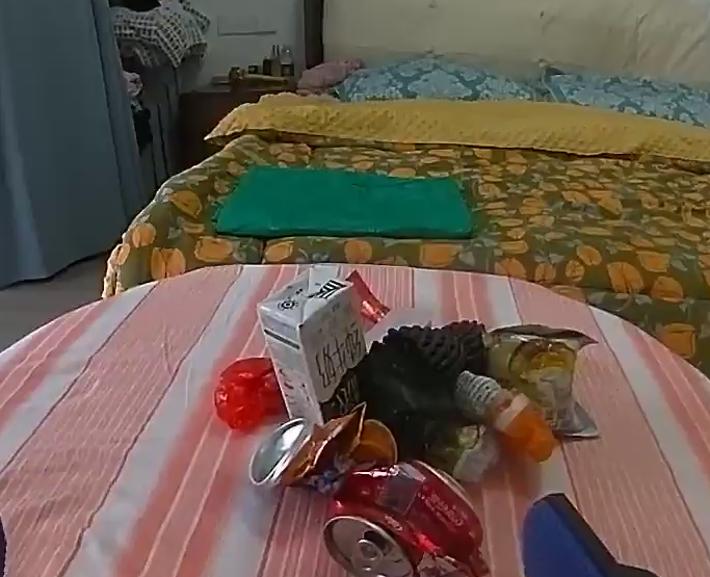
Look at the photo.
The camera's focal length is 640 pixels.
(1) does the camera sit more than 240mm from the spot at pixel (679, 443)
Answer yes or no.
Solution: yes
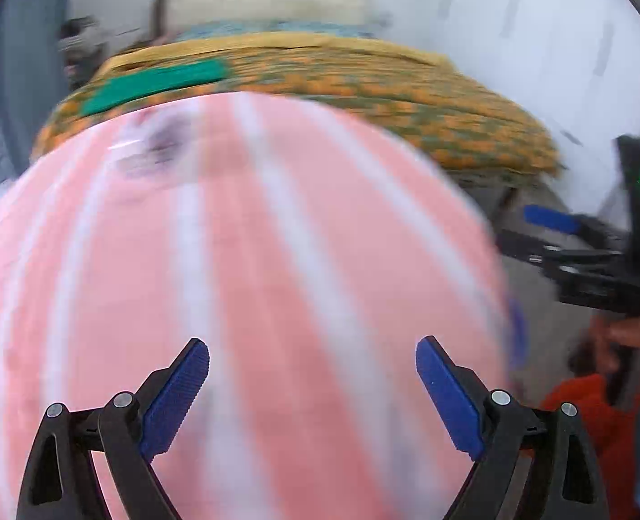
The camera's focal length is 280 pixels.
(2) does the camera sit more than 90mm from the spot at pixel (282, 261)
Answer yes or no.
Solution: yes
